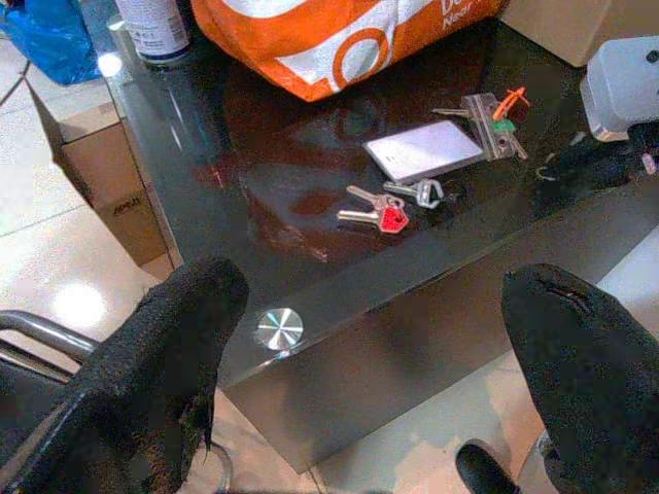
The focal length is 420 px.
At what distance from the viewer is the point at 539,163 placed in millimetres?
329

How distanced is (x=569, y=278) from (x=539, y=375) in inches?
0.82

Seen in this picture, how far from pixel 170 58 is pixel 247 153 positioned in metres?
0.165

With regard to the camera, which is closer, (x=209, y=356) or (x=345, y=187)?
(x=209, y=356)

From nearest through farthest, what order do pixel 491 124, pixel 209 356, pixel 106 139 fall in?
pixel 209 356, pixel 491 124, pixel 106 139

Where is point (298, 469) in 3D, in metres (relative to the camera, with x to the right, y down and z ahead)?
(-0.049, 0.314, 0.590)

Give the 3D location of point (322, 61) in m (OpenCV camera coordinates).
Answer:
(-0.008, -0.157, 0.348)

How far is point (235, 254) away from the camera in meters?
0.295

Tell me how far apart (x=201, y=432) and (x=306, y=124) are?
0.324m

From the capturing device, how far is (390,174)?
1.028 feet

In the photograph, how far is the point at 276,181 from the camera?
332mm

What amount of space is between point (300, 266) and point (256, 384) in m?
0.082

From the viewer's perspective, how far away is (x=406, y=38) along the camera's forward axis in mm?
369

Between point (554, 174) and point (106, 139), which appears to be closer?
point (554, 174)

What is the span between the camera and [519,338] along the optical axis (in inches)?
3.67

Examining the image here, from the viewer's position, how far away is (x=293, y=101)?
386 mm

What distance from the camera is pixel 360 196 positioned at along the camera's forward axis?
12.32 inches
